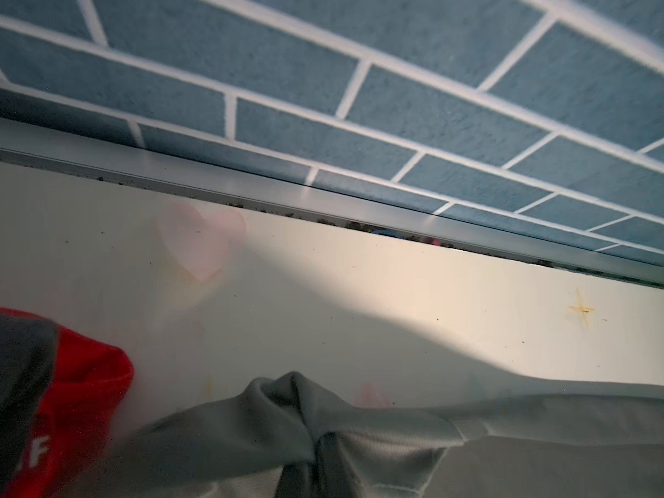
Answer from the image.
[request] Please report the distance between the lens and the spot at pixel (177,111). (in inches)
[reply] It's 5.8in away.
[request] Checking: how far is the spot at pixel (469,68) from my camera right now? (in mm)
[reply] Looks like 133mm.
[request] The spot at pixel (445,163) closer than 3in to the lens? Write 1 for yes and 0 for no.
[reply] 0
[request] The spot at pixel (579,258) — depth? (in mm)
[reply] Roughly 330mm from the viewpoint.
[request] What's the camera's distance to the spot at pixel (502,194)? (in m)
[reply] 0.224m from the camera.
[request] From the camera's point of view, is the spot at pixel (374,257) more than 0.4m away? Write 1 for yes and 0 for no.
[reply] 0
